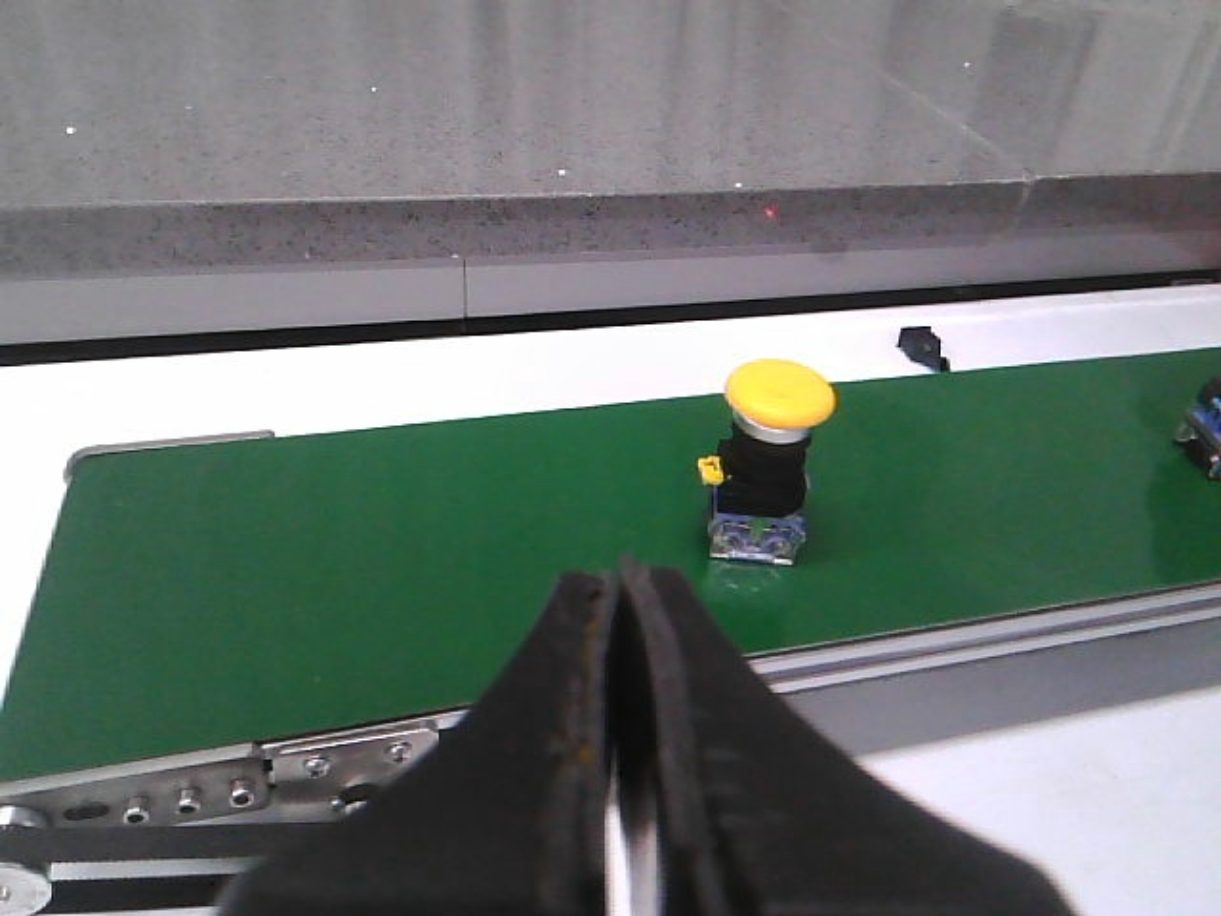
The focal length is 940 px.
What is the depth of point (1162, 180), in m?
0.651
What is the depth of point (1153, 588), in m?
0.365
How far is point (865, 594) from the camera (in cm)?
35.4
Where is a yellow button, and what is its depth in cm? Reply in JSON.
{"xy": [773, 392], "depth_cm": 33.4}
